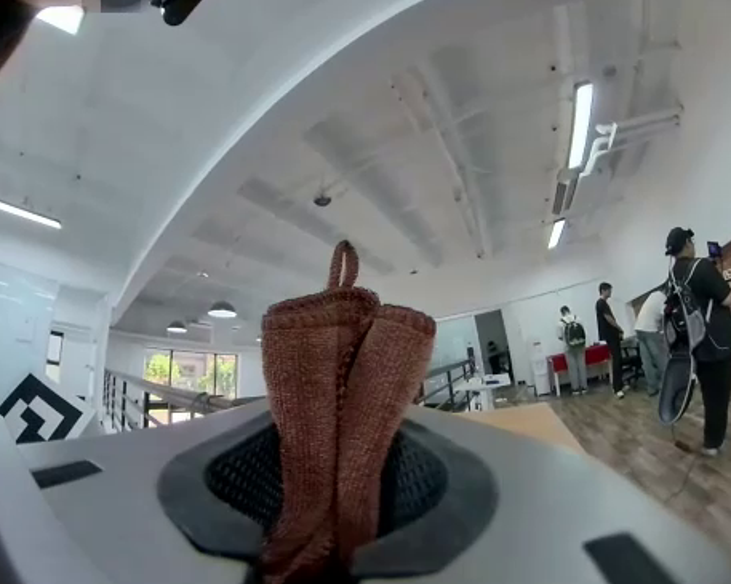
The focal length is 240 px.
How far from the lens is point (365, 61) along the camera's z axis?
78.2 centimetres

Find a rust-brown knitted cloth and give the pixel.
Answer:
(331, 378)

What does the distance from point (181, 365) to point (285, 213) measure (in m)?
7.266

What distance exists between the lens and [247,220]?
4106 mm

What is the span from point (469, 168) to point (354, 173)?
5.647 ft

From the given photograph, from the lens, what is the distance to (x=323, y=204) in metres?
2.817

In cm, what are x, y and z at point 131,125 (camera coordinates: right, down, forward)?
(-298.4, -219.6, 186.6)

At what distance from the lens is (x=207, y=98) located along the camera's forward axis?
1.969 metres

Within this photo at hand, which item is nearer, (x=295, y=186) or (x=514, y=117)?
(x=514, y=117)

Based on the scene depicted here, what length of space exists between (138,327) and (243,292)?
12.618ft

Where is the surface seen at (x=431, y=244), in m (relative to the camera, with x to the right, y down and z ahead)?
(1.590, -1.138, 5.743)

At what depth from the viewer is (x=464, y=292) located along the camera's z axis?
6.756 metres

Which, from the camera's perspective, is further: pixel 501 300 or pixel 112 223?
pixel 501 300

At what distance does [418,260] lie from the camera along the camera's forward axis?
6614mm

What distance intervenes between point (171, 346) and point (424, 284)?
8.743 meters

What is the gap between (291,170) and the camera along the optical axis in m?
3.258

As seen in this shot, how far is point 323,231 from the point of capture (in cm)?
488.1
